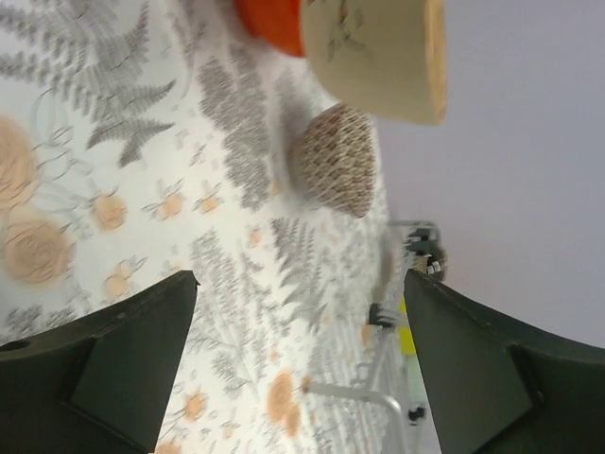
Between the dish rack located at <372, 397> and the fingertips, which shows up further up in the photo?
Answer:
The fingertips
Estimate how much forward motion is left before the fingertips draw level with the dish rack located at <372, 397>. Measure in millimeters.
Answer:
Approx. 26 millimeters
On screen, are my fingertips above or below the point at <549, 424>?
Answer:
Above
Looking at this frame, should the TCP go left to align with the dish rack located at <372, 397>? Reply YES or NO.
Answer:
NO
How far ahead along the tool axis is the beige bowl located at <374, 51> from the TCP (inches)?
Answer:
Approx. 2.9 inches
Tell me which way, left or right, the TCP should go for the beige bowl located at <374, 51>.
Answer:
Right
